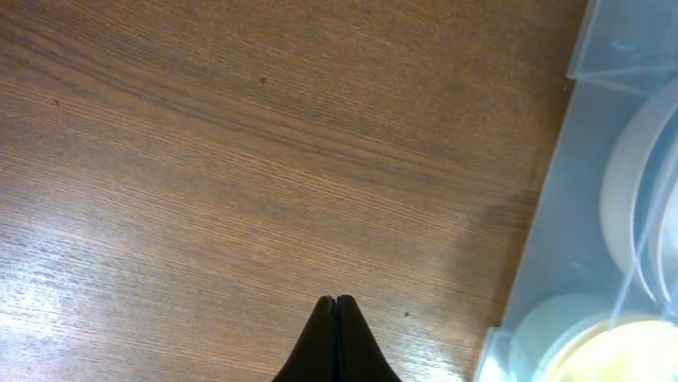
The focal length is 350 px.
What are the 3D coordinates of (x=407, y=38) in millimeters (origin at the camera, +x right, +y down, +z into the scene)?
(46, -106, 237)

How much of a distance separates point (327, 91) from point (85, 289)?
8.90 inches

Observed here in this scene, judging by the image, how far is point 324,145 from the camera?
9.66 inches

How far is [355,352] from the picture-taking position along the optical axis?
0.206 ft

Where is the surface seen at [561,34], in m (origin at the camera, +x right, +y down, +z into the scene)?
(0.161, -0.114, 0.247)

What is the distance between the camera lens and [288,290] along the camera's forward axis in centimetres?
26.3

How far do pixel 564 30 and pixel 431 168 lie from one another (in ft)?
0.450

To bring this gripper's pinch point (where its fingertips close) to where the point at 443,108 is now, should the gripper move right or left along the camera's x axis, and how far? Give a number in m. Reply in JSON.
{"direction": "right", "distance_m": 0.076}

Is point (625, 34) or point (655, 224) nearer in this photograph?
point (655, 224)

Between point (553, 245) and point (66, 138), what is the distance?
36.9 centimetres

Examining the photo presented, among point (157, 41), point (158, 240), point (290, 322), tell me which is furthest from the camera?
point (290, 322)

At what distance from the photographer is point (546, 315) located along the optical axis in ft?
0.945

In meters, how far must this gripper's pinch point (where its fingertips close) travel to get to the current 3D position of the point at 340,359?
0.032

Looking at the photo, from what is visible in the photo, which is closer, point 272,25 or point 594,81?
point 272,25

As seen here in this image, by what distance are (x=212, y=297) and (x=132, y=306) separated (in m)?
0.058

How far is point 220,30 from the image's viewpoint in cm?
22.5

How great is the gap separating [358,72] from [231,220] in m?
0.138

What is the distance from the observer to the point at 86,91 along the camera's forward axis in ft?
0.733

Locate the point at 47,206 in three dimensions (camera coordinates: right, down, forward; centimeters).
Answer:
(-20.2, 1.0, 23.4)

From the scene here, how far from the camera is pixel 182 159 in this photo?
0.779 feet

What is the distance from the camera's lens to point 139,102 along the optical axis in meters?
0.228

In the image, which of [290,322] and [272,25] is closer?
[272,25]

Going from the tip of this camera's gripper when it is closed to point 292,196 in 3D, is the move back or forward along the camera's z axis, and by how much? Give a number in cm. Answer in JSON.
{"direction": "forward", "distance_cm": 15.5}

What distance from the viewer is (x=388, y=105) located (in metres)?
0.244

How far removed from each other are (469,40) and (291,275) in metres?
0.214

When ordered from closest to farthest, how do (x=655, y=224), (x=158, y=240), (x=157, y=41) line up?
(x=655, y=224) → (x=157, y=41) → (x=158, y=240)

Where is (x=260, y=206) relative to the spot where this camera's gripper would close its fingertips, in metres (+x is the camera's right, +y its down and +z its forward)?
(-0.057, -0.023, 0.154)
